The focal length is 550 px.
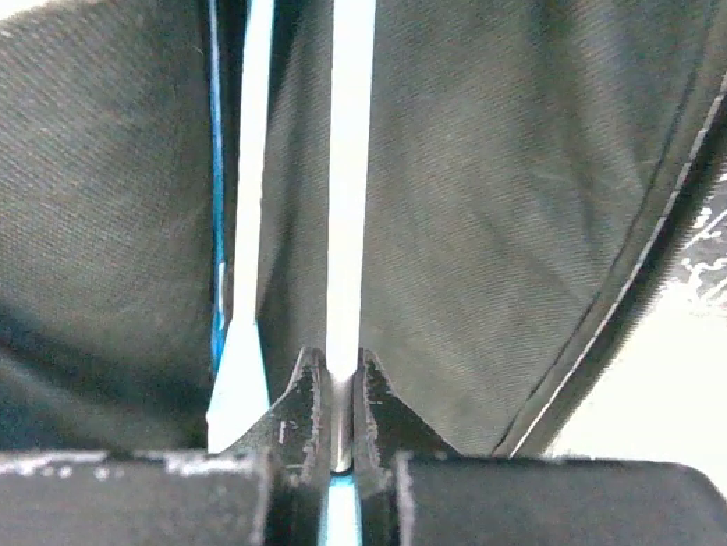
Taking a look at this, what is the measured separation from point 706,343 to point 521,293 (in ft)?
0.273

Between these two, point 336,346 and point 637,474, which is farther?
point 336,346

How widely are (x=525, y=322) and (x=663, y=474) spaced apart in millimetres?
220

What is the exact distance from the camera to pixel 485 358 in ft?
0.835

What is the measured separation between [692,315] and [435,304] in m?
0.111

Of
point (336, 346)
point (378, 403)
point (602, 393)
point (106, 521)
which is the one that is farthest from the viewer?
point (602, 393)

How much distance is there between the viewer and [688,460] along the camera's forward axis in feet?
0.811

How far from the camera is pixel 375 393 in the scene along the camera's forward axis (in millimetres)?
108

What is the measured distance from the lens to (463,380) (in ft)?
0.850

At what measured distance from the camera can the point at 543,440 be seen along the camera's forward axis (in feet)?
0.854

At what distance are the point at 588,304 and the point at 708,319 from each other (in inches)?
2.04

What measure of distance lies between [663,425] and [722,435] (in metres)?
0.024

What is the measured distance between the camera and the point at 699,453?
9.66 inches

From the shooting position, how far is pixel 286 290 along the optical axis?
22.5 centimetres

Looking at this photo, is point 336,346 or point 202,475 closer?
point 202,475

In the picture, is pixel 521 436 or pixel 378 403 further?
pixel 521 436

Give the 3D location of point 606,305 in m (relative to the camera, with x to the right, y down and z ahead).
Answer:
(0.105, 0.014, 0.237)

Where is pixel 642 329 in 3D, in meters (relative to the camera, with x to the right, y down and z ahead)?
(0.124, 0.025, 0.243)

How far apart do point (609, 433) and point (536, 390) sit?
0.127 ft

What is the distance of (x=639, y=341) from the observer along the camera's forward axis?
0.801 feet

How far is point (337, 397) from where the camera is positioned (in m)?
0.112

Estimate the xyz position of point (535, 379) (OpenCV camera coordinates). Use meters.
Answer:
(0.081, 0.050, 0.255)

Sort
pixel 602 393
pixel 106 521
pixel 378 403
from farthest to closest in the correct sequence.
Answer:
1. pixel 602 393
2. pixel 378 403
3. pixel 106 521
